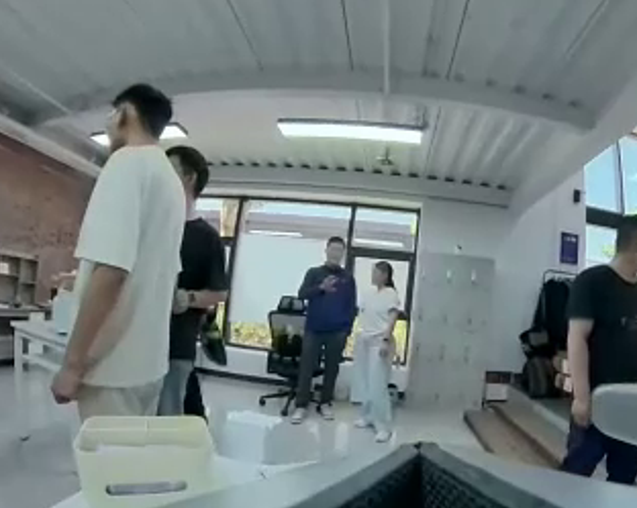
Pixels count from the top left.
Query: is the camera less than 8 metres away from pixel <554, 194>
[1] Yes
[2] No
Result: 1
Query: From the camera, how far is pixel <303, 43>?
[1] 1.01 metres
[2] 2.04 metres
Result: 2
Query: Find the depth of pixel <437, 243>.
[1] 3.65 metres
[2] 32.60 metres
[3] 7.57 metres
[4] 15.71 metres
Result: 1
